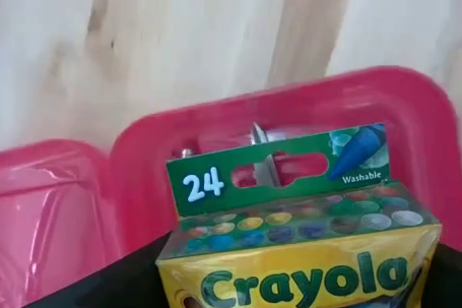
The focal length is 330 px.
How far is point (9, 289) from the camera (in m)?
0.199
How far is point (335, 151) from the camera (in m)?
0.103
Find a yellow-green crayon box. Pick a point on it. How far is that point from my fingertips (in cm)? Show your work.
Where the fingertips would meet: pixel (286, 244), depth: about 11.0 cm
Yellow-green crayon box: pixel (294, 269), depth: about 8.1 cm
Forward = object depth - fingertip depth = 8.1 - 11.0 = -2.9 cm
Right of the fingertips: about -0.1 cm
Down from the fingertips: about 0.1 cm
Total distance = sqrt(forward^2 + right^2 + down^2) = sqrt((-2.9)^2 + (-0.1)^2 + 0.1^2) = 2.9 cm
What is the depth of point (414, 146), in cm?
14.7
